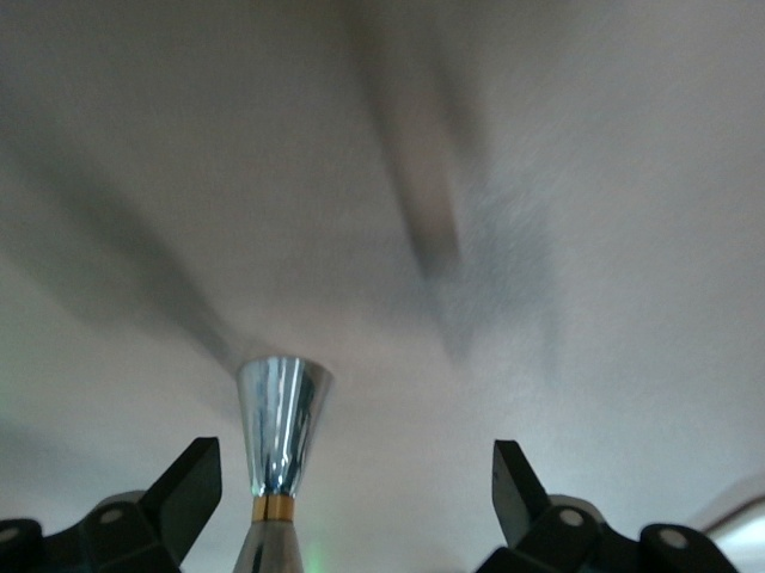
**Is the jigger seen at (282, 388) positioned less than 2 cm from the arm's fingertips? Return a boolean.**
False

